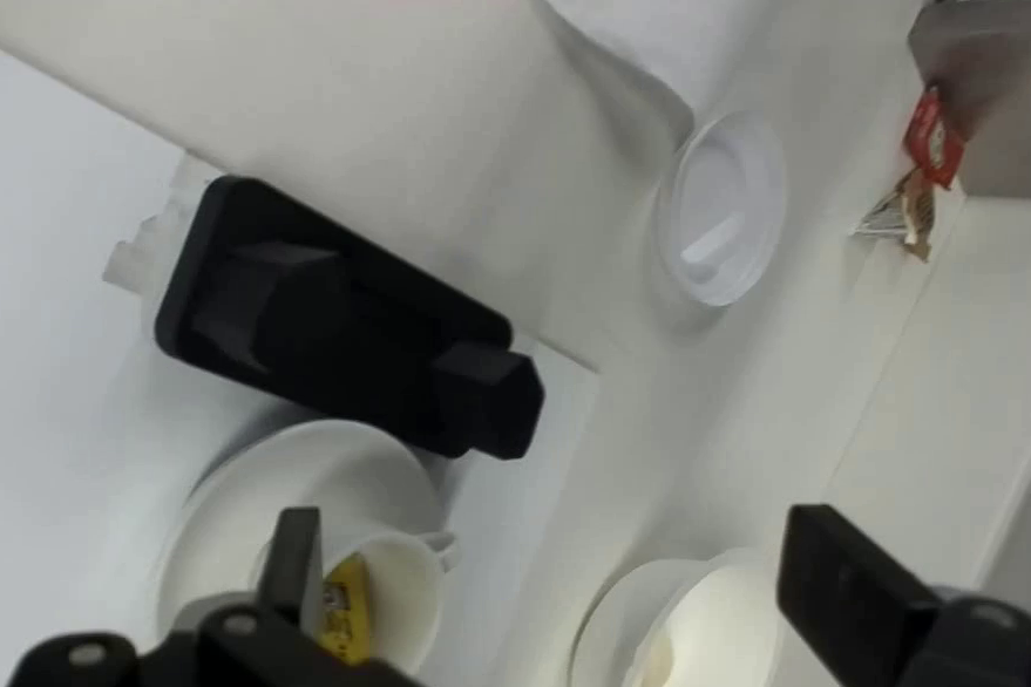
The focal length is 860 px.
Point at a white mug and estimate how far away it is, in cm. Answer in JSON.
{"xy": [412, 586], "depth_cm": 29.4}
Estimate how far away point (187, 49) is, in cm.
25.4
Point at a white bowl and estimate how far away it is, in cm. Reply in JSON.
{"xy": [717, 657], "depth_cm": 50.3}
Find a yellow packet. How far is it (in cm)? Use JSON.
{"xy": [347, 611], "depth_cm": 29.4}
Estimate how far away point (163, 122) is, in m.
0.26
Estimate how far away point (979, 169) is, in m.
0.60
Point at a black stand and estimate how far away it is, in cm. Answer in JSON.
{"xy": [365, 328], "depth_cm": 30.2}
